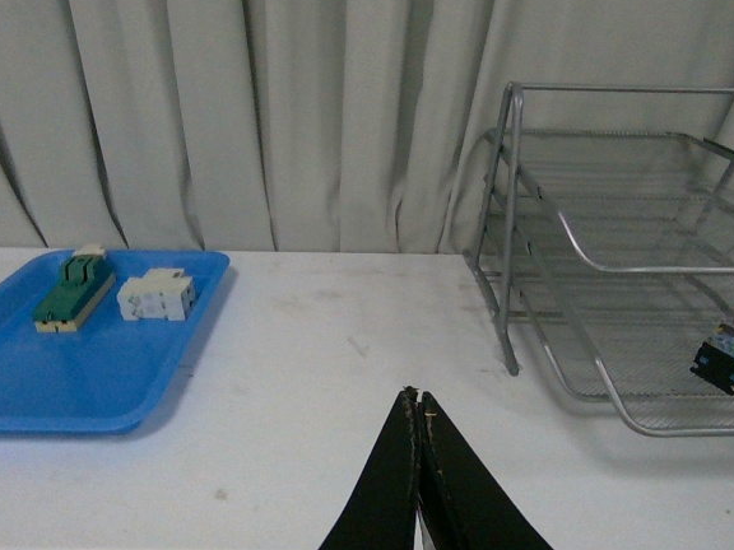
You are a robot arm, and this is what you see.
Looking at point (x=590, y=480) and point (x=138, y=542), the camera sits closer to point (x=138, y=542).
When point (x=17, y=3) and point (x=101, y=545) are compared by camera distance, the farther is point (x=17, y=3).
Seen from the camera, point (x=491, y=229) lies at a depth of 70 cm.
